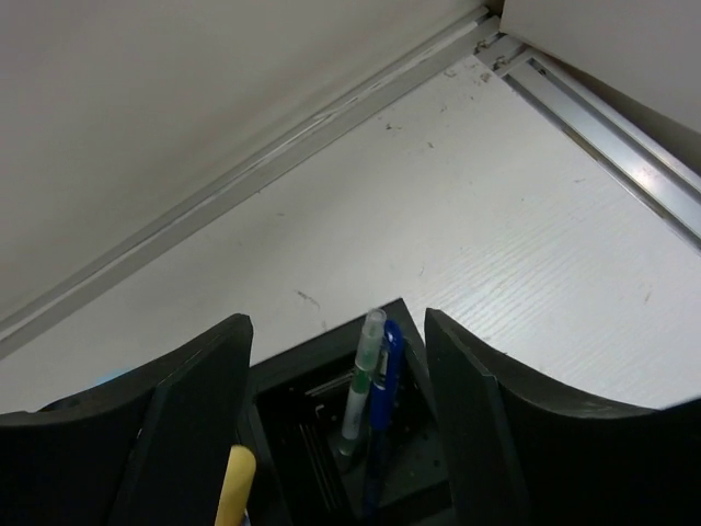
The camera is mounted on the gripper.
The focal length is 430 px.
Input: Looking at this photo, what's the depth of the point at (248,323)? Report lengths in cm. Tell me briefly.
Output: 14.4 cm from the camera.
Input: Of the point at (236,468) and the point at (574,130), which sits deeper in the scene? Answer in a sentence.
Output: The point at (574,130), it's more distant.
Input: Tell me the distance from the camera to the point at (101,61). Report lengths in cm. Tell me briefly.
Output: About 28.0 cm from the camera.
